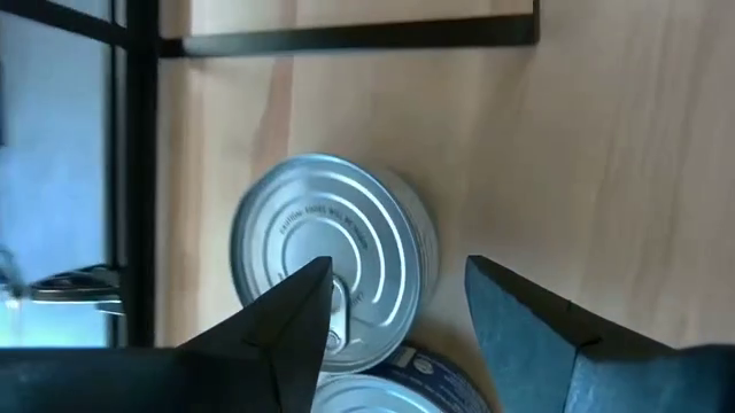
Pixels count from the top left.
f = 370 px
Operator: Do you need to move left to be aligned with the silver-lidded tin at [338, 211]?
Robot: Yep
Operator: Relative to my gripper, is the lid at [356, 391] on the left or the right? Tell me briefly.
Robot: Hmm, left.
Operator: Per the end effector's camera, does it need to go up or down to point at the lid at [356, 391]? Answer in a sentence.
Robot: That's a move down.
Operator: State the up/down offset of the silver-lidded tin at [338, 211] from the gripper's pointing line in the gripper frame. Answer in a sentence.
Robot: Moving 0.8 centimetres up aligns it.
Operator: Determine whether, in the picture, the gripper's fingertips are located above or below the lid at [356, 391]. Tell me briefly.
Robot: The gripper's fingertips appear above the lid at [356, 391] in the picture.
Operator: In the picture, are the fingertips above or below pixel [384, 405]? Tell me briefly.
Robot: The fingertips appear above pixel [384, 405] in the picture.
